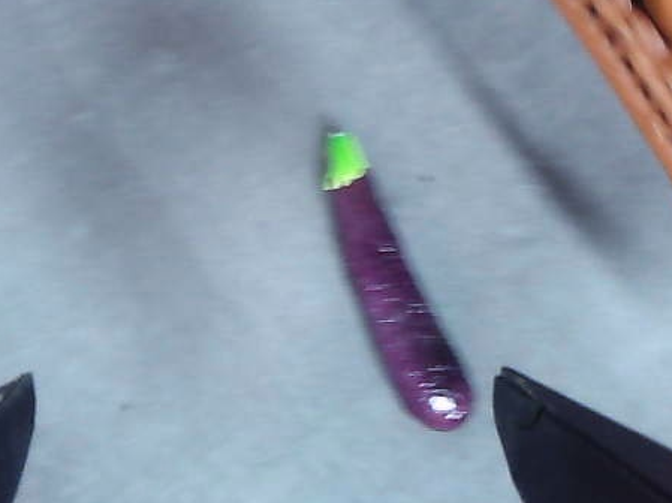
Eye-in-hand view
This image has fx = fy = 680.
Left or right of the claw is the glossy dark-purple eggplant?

Right

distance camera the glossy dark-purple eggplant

Around 36.6 centimeters

